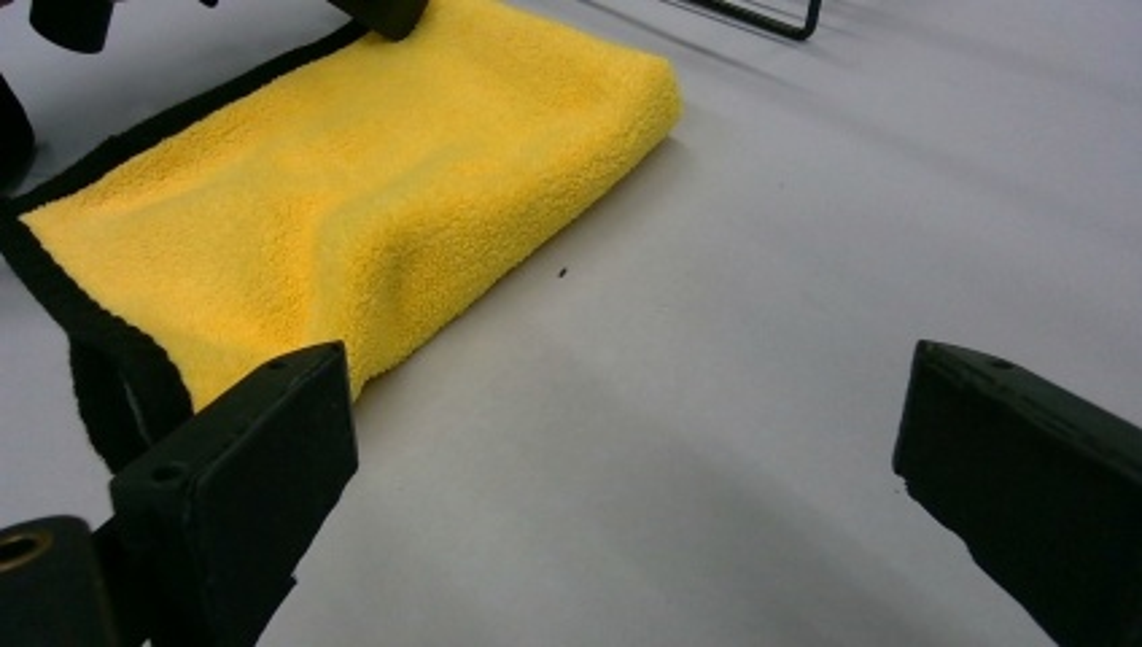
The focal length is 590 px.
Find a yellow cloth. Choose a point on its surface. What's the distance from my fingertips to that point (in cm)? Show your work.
Where the fingertips would meet: pixel (616, 357), depth ≈ 11.2 cm
Yellow cloth: pixel (321, 219), depth ≈ 17.5 cm
Forward = object depth − fingertip depth = 17.5 − 11.2 = 6.3 cm
Right of the fingertips ≈ -8.3 cm
Down from the fingertips ≈ -3.8 cm
Total distance = √(forward² + right² + down²) = √(6.3² + (-8.3)² + (-3.8)²) = 11.1 cm
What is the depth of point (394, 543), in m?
0.141
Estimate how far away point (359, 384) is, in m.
0.154
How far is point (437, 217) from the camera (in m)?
0.160
